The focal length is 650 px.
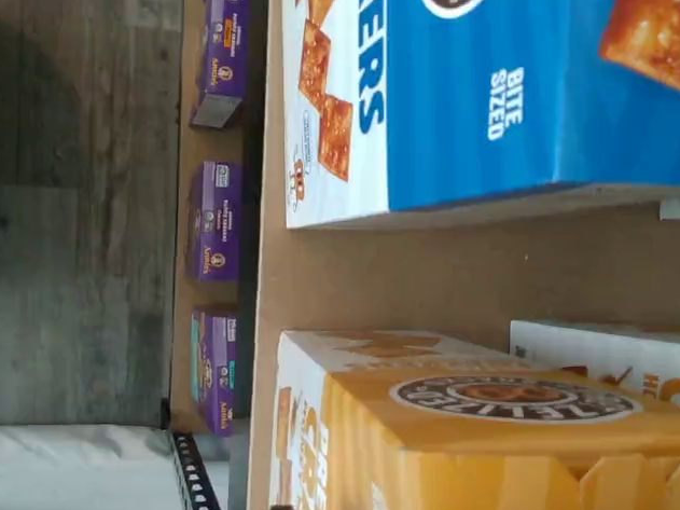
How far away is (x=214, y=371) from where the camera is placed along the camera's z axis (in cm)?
75.5

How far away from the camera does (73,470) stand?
896 millimetres

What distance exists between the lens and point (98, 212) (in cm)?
97.5

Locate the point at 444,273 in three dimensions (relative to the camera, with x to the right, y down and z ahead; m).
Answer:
(0.055, 0.010, 0.339)

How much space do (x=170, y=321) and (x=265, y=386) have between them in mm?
731

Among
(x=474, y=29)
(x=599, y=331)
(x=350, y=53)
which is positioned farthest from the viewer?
(x=599, y=331)

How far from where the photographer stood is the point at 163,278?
100.1 cm

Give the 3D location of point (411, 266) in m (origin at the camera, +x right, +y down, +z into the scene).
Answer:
(0.037, 0.006, 0.333)

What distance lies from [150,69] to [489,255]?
2.631ft

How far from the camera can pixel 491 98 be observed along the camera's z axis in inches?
5.33

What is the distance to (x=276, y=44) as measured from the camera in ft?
1.03

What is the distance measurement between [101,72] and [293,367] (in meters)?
0.85

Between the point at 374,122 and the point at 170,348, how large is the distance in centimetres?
86.9

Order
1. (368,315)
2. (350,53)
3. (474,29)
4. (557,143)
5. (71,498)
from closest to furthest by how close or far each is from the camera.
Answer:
(557,143)
(474,29)
(350,53)
(368,315)
(71,498)

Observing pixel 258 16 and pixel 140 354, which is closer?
pixel 258 16

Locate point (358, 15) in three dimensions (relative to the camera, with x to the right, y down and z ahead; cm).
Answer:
(0.6, -7.6, 20.9)

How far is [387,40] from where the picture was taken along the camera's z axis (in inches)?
7.38

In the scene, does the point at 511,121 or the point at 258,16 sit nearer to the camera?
the point at 511,121

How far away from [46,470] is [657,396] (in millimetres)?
862

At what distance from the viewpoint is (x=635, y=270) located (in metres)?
0.38

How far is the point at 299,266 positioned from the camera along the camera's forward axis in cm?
31.6

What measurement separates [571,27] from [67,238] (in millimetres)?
955

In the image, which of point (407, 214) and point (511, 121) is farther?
point (407, 214)
